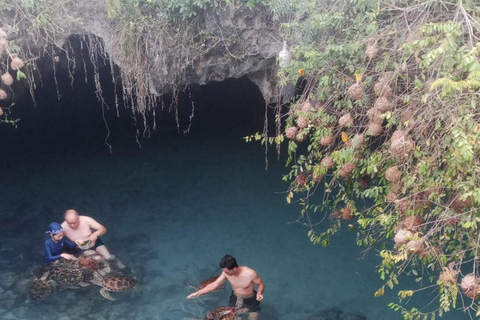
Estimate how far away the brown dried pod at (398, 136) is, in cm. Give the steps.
Edge pixels: (390, 139), (405, 131)
True size ≈ 12.5 cm
Apparent size = √((405 - 390)² + (139 - 131)²) = 17 px
Focal length ≈ 510 px
Distance from the camera = focal length · true size / apparent size = 510 · 12.5 / 17 = 375.0 cm
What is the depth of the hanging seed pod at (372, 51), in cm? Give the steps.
Edge pixels: (374, 40), (370, 59)
True size ≈ 15.8 cm
Apparent size = √((374 - 370)² + (59 - 40)²) = 19 px
Distance from the camera = focal length · true size / apparent size = 510 · 15.8 / 19 = 424.1 cm
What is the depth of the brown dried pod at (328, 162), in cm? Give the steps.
Edge pixels: (322, 159), (332, 166)
True size ≈ 11.1 cm
Apparent size = √((332 - 322)² + (166 - 159)²) = 12 px
Distance from the camera = focal length · true size / apparent size = 510 · 11.1 / 12 = 471.8 cm
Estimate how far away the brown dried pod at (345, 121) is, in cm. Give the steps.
Edge pixels: (338, 120), (353, 120)
True size ≈ 12.4 cm
Apparent size = 353 - 338 = 15 px
Distance from the camera = focal length · true size / apparent size = 510 · 12.4 / 15 = 421.6 cm
